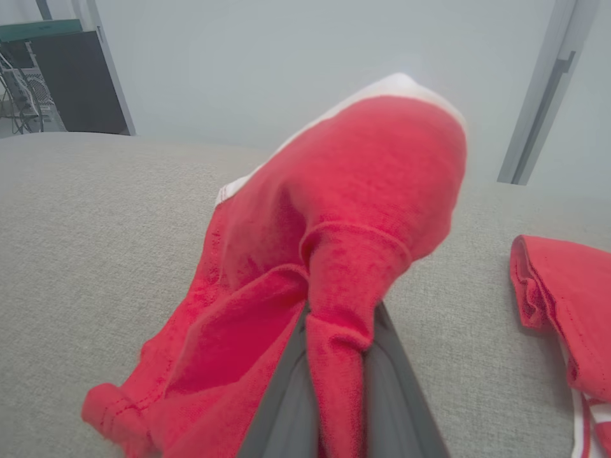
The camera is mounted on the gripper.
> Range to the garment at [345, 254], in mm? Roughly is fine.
74 mm
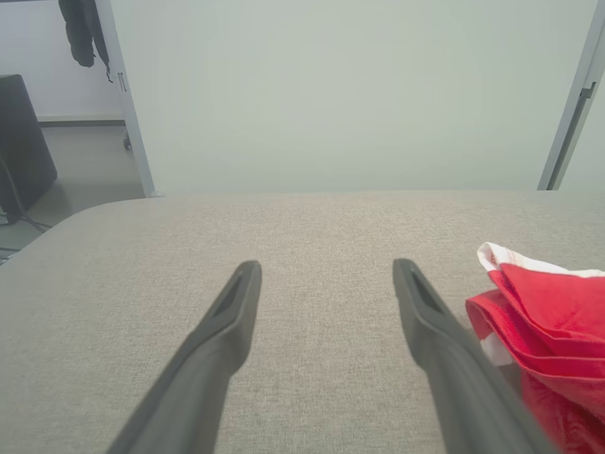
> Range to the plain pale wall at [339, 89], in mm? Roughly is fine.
732 mm
